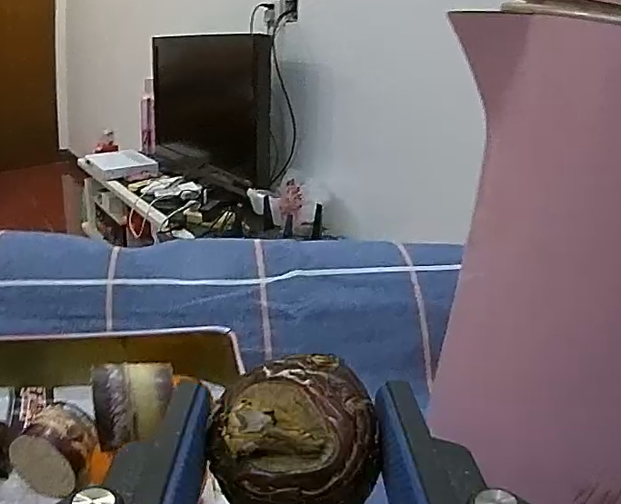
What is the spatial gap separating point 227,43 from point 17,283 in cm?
144.6

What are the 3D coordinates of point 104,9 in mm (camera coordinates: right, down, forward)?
(-1254, -1495, 3036)

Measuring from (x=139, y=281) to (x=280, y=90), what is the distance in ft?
4.480

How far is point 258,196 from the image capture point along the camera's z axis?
149.7cm

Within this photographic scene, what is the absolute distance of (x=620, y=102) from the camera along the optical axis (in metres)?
0.136

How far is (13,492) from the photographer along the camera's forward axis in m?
0.211

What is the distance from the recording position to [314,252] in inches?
13.45

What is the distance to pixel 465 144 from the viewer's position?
1.176m

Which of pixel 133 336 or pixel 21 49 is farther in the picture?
pixel 21 49

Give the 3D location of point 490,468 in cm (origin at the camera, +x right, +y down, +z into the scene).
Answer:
(7.2, 8.5, 20.1)

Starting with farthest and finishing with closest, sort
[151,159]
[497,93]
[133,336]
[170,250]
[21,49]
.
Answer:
[21,49], [151,159], [170,250], [133,336], [497,93]

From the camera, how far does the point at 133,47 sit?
2.684m

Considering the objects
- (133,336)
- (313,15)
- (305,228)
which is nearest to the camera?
(133,336)

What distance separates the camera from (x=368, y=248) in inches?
13.72

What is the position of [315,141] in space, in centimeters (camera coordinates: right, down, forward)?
(1.4, -32.1, 160.1)

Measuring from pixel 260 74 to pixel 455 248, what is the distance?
4.167 ft

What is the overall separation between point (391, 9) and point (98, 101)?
101.75 inches

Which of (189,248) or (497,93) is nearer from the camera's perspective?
(497,93)

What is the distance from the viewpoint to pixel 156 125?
6.881ft

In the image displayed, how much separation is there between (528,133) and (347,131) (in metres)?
1.347

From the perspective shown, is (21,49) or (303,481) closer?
(303,481)

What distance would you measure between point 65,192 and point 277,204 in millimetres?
2551

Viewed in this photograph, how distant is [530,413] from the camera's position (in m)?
0.184
